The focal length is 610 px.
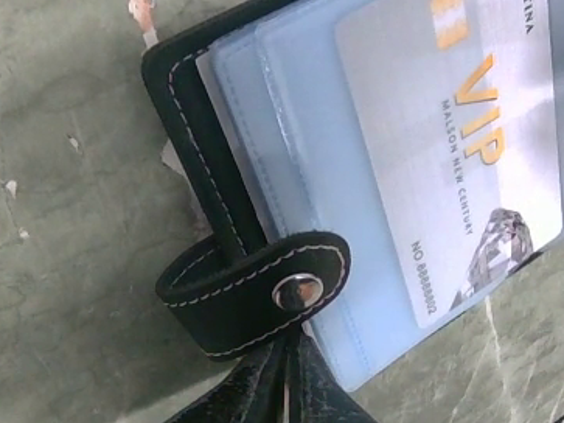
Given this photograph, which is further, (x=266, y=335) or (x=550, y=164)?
(x=550, y=164)

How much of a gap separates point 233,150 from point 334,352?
0.061 m

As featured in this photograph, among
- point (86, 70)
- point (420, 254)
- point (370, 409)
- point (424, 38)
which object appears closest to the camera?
point (86, 70)

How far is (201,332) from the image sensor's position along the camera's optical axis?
0.118m

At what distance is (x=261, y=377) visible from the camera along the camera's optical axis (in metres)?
0.110

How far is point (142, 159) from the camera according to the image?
12.1cm

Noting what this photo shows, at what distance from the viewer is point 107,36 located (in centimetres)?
11.1

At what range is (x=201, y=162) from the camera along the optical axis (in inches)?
4.70

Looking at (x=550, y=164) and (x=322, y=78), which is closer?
(x=322, y=78)

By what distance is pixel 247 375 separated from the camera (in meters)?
0.110

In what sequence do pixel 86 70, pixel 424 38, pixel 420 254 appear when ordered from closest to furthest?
pixel 86 70
pixel 424 38
pixel 420 254

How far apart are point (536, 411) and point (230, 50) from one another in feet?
0.624

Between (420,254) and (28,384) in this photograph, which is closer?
(28,384)

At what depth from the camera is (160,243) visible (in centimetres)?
12.8

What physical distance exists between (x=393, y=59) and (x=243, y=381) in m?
0.073

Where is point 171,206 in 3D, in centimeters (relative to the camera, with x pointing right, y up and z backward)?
(-2.2, 0.1, -12.7)

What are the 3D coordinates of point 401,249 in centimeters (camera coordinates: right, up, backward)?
(3.0, -0.9, -14.9)

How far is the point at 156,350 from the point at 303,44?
0.073m

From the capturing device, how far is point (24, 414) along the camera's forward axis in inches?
5.00

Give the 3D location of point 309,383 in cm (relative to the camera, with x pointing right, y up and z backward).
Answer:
(0.5, -3.0, -10.4)

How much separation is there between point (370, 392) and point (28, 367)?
97 millimetres

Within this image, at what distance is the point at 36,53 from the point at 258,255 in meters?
0.051

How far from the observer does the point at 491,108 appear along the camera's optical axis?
14.6 cm
